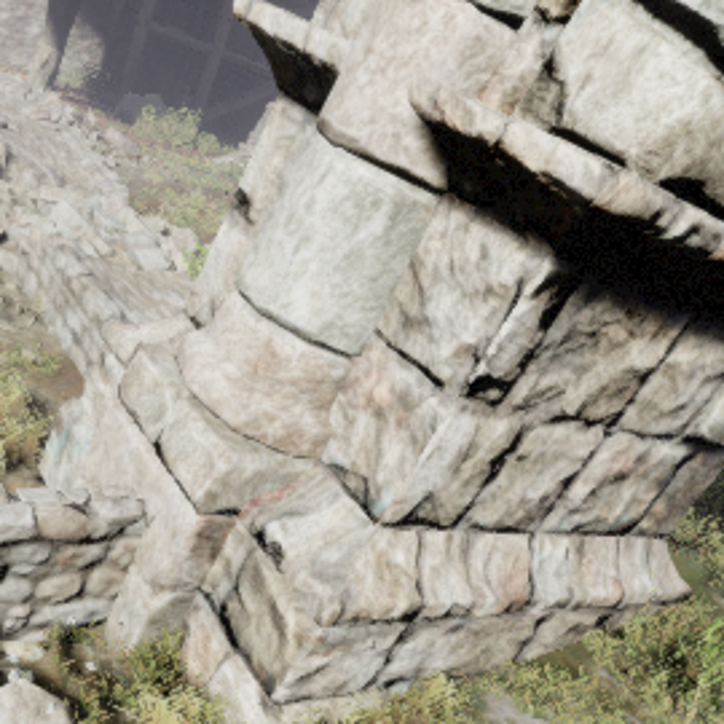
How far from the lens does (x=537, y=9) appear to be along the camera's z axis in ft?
10.8

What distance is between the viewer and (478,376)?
3376 mm

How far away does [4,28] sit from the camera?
24.2 metres

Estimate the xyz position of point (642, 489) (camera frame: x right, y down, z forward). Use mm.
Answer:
(1409, 695, 4781)

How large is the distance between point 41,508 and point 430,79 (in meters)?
2.26

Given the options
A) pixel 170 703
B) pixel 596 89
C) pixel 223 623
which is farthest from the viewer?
pixel 223 623

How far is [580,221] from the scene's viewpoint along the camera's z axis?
3.04 meters

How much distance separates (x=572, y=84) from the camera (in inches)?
128

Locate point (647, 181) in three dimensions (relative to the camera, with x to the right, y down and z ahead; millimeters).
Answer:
(868, -550, 3047)

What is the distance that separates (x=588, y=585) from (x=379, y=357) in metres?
1.89

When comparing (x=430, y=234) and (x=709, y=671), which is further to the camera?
(x=709, y=671)

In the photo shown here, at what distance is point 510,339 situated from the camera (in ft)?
11.0

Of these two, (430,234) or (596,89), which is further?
(430,234)

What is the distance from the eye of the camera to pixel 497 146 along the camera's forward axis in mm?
3106

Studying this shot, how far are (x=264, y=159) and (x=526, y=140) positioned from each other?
1758mm

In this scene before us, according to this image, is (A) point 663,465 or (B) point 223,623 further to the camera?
(A) point 663,465

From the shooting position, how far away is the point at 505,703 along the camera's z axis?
169 inches

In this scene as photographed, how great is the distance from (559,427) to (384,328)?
0.89 meters

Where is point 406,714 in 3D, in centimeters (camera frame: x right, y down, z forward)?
(20, 166, 397)

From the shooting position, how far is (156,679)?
3.54m

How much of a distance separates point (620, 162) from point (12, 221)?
7.21m

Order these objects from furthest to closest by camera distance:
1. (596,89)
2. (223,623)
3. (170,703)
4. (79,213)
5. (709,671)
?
1. (79,213)
2. (709,671)
3. (223,623)
4. (170,703)
5. (596,89)

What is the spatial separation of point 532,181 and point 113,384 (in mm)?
2545
